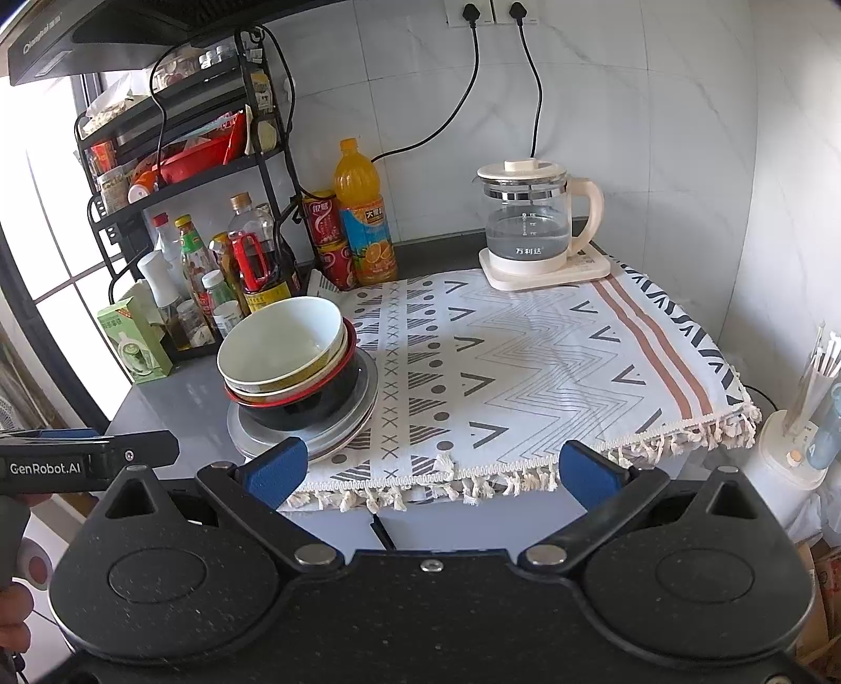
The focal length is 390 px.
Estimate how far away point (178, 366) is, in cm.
64.5
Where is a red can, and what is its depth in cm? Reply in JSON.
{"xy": [337, 260], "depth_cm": 72.1}
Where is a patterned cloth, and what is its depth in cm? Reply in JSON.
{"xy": [489, 378], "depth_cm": 49.4}
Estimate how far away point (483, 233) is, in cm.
77.6
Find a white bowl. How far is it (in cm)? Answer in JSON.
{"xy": [287, 340], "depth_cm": 46.8}
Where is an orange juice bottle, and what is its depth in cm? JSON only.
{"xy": [357, 179], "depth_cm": 62.3}
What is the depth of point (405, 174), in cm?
70.6
